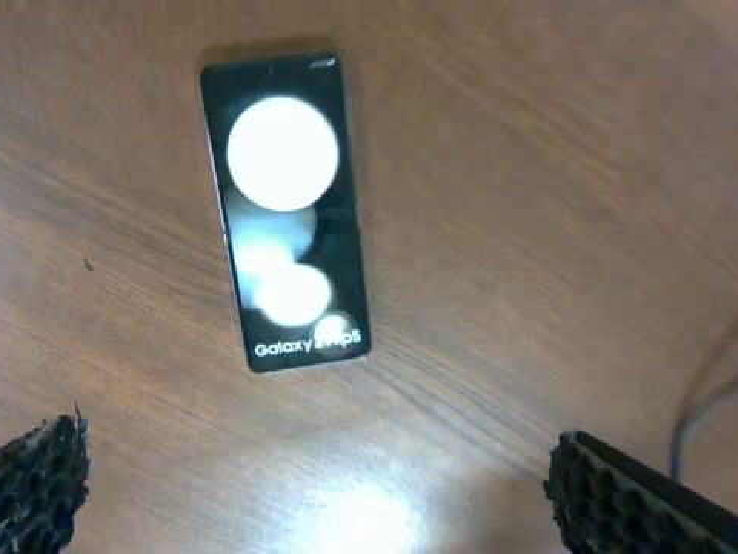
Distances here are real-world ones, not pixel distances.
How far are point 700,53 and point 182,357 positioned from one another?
0.352 m

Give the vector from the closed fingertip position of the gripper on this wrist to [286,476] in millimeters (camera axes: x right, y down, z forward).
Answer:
(-43, 90, 213)

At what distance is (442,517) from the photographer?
33.7 cm

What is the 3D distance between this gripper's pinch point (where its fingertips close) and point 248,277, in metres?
0.185

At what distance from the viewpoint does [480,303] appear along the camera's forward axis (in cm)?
31.1

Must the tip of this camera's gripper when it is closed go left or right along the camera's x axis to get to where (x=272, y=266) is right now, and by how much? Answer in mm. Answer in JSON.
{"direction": "left", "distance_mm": 44}

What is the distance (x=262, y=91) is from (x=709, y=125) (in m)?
0.270

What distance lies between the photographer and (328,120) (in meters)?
0.259

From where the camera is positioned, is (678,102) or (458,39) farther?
(678,102)

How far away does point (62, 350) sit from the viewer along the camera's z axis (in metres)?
0.265

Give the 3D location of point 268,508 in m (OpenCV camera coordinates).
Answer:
(-0.064, 0.146, 0.310)

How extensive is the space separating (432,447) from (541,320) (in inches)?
4.16

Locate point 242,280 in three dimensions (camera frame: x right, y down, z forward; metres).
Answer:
(-0.069, 0.002, 0.267)

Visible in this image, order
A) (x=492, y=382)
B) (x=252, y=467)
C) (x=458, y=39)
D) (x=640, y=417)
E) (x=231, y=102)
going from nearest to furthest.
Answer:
(x=231, y=102) < (x=458, y=39) < (x=252, y=467) < (x=492, y=382) < (x=640, y=417)

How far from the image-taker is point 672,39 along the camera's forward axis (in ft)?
0.995

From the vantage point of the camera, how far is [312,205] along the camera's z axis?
26.6cm

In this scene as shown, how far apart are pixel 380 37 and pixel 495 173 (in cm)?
10.0

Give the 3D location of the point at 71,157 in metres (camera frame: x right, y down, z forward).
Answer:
(-0.155, -0.062, 0.248)

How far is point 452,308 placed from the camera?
0.308 metres

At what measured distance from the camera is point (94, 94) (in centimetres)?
24.5

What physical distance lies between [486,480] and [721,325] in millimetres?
188

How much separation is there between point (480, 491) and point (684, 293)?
0.186 m

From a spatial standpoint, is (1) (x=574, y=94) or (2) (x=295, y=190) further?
(1) (x=574, y=94)

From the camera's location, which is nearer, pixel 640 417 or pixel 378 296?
pixel 378 296

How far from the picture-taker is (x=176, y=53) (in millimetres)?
249

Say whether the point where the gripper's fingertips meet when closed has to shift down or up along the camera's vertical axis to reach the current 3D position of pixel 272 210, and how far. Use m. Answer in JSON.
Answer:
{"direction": "up", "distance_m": 0.070}

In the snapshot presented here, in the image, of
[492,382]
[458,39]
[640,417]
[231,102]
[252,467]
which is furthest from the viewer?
[640,417]
